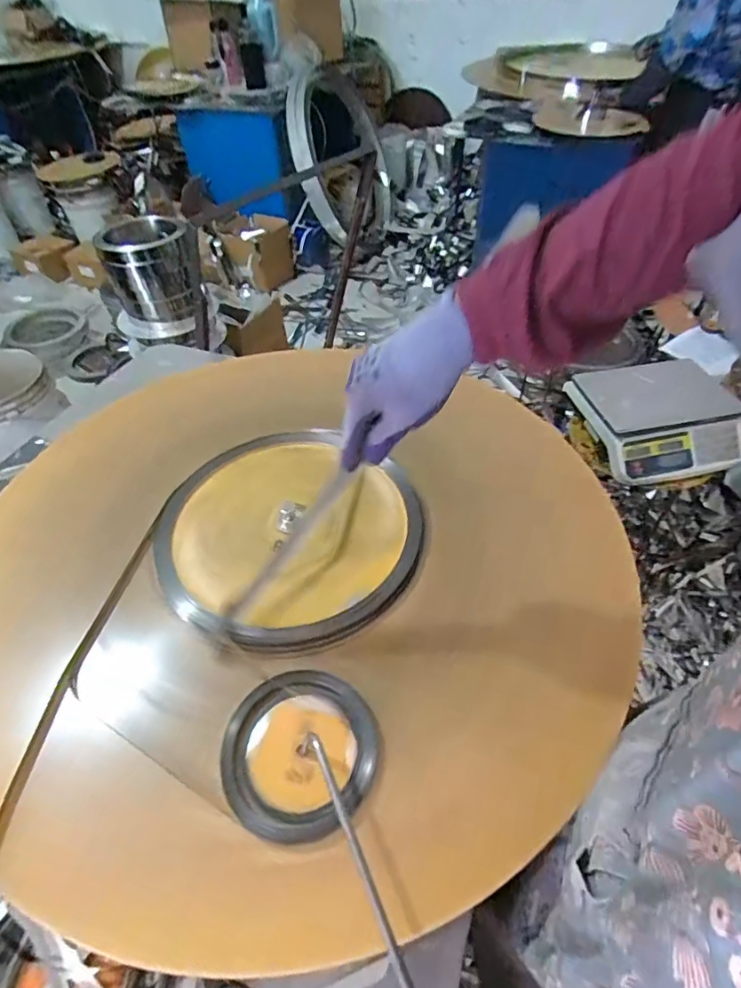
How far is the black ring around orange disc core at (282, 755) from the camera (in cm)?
47.0
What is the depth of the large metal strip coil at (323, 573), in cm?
63.4
